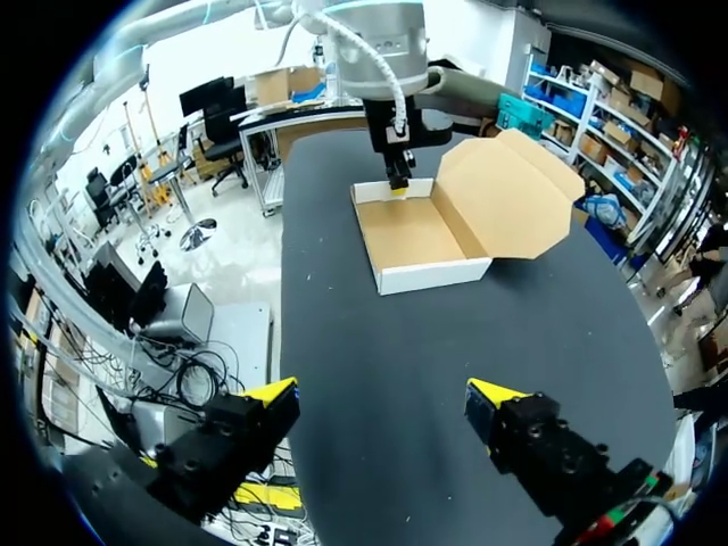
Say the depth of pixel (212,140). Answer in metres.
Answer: 1.581
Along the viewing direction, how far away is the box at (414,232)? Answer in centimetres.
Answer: 35.2
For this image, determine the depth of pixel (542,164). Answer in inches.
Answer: 10.1
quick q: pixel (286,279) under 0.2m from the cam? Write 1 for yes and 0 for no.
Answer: 0
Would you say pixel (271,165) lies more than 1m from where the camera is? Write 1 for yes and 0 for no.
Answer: 1
